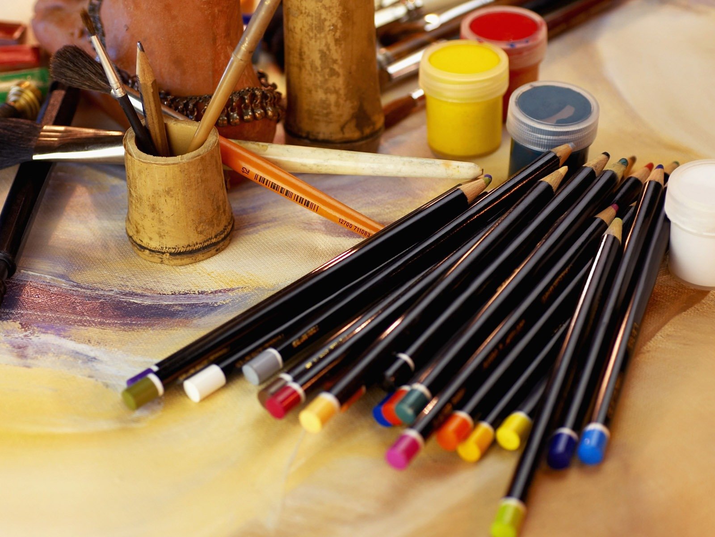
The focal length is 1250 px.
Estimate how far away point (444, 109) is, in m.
0.592
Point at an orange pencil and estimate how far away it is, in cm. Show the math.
Location: (295, 188)
Endpoints: (221, 149), (377, 231)
Span in the image = √((377 − 221)² + (231 − 149)²) = 176 px
Real span ≈ 7.5 cm
Distance from the camera = focal length × real span ÷ span in the image = 1250 × 7.5 ÷ 176 = 53.3 cm
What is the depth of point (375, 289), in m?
0.496
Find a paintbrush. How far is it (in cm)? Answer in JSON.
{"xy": [106, 149], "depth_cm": 56.1}
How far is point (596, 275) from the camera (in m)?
0.483
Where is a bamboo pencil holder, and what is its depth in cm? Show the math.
Location: (177, 198)
Endpoints: (169, 118), (182, 264)
Span in the image = √((182 − 169)² + (264 − 118)²) = 147 px
Real span ≈ 6.1 cm
Distance from the camera = focal length × real span ÷ span in the image = 1250 × 6.1 ÷ 147 = 51.9 cm
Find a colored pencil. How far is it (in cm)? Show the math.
Location: (302, 292)
Endpoints: (124, 400), (485, 186)
Span in the image = √((485 − 124)² + (400 − 186)²) = 420 px
Real span ≈ 16.5 cm
Distance from the camera = focal length × real span ÷ span in the image = 1250 × 16.5 ÷ 420 = 49.1 cm
